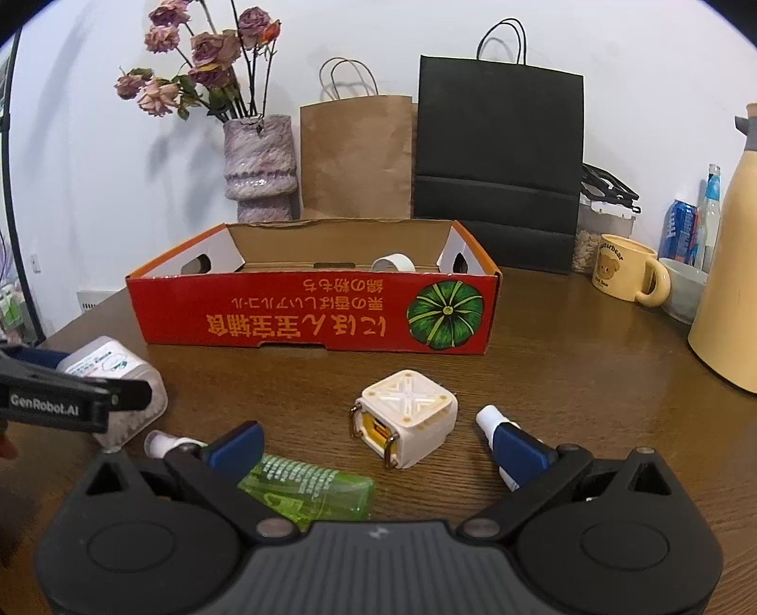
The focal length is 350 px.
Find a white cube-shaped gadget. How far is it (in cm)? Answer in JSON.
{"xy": [405, 426], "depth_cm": 16.9}
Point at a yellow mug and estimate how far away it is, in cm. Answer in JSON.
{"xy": [625, 275], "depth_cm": 39.7}
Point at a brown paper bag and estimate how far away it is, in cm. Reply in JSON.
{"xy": [357, 156], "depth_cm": 52.5}
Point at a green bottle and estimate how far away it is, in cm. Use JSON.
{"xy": [308, 487], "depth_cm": 13.9}
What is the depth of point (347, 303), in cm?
26.5
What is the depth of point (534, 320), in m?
0.348
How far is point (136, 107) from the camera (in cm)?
58.1
